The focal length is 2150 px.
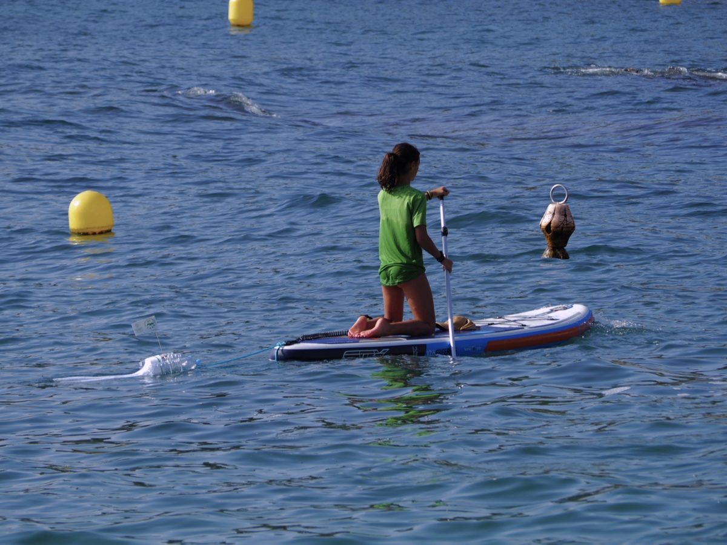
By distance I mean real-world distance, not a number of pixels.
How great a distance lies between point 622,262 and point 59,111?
2391 cm

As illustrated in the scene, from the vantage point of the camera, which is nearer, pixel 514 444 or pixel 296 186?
pixel 514 444

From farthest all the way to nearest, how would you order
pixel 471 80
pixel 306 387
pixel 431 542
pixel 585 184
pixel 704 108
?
pixel 471 80 > pixel 704 108 > pixel 585 184 > pixel 306 387 > pixel 431 542

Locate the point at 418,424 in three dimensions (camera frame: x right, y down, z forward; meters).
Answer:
(0.38, 1.05, 14.89)

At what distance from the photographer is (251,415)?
51.7 feet

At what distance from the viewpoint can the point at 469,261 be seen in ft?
87.6

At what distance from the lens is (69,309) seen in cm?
2331

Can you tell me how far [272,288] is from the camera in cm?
2458

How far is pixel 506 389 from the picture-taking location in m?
16.6

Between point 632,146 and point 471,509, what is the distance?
28.8m

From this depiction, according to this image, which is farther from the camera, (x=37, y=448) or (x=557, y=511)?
(x=37, y=448)

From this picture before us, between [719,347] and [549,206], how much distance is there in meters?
7.49

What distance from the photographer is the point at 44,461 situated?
14.1 meters

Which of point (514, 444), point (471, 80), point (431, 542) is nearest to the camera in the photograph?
point (431, 542)

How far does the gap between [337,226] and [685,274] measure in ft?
24.9

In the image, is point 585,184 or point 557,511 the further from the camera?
point 585,184

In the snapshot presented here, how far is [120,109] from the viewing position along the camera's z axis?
48094 mm

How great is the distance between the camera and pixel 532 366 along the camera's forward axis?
709 inches

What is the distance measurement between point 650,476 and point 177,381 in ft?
19.8

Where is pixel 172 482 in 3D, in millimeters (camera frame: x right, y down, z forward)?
(-1162, 1280, 13125)

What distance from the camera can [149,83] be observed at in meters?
54.1

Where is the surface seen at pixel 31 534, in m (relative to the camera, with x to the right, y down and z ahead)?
(-1.79, 1.42, 11.64)

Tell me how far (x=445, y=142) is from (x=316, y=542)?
31425mm
